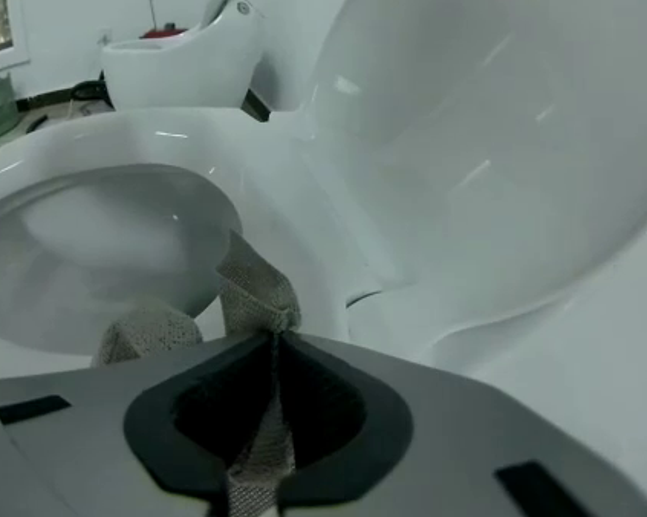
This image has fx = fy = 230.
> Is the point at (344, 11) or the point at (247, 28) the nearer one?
The point at (344, 11).
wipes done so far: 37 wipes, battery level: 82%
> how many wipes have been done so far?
37 wipes have been done so far.
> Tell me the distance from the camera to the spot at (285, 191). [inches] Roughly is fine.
~8 inches.
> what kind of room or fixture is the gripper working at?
a bathroom, at a toilet
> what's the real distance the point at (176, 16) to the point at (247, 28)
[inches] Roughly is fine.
~36 inches.
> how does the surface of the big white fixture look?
it's smooth and glossy, with bright streaks of reflected light.
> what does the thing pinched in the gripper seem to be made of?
woven cloth
